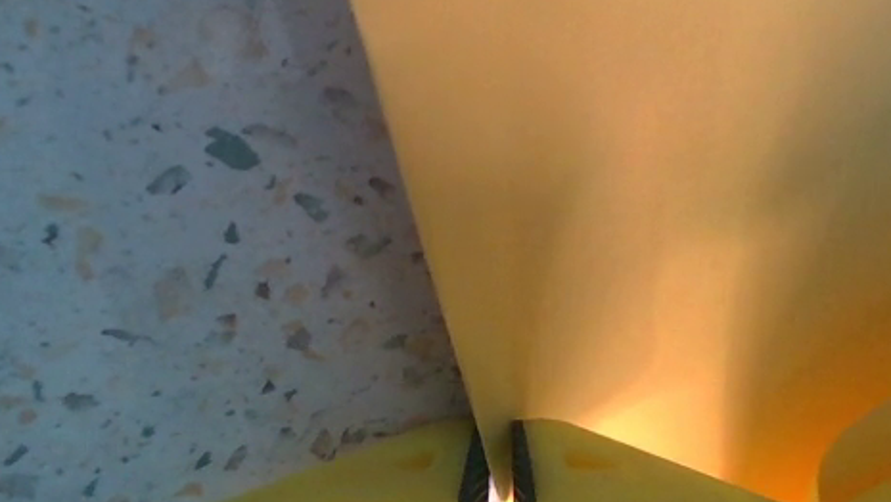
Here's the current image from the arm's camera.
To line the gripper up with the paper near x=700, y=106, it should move 0.023 m to the right and 0.041 m up.
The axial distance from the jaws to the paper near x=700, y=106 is 0.013 m.
